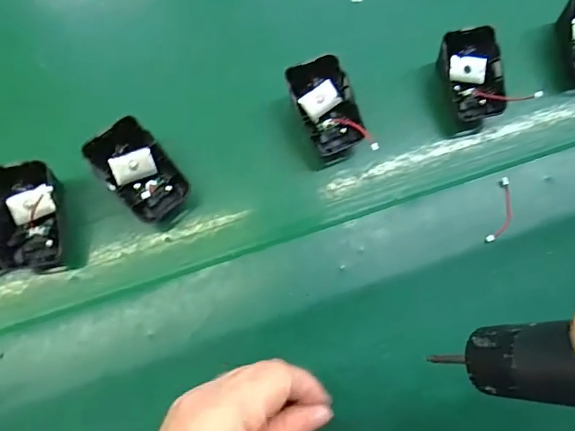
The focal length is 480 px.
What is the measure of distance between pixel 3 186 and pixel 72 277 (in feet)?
0.251

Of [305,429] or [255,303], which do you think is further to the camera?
[255,303]

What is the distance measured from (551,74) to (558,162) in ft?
0.285

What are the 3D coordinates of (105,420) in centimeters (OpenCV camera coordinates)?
(-12.0, 13.6, 32.8)

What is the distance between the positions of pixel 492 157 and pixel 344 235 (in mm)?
137

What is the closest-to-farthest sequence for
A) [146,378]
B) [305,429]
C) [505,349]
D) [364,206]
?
[505,349]
[305,429]
[146,378]
[364,206]

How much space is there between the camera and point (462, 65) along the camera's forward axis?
1.214ft

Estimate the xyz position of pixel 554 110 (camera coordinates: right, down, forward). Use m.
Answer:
(0.218, -0.086, 0.376)

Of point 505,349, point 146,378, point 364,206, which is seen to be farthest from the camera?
point 364,206

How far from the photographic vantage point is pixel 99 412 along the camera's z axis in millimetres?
329

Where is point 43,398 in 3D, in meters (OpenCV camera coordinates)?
(-0.161, 0.121, 0.331)

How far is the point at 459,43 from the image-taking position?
1.174ft

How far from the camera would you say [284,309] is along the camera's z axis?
34.1 cm

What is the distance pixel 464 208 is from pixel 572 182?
87mm

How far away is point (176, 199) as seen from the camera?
1.166ft

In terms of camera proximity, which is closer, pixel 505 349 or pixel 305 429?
pixel 505 349

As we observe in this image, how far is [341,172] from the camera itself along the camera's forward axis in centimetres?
37.4

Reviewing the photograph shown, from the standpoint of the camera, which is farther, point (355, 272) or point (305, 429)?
point (355, 272)

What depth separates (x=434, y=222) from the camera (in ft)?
1.171

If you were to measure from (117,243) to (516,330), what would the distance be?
279 mm

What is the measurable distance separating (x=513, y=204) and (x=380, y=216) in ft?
0.333

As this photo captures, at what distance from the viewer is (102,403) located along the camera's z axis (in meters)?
0.330

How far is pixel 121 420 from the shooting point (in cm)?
32.8
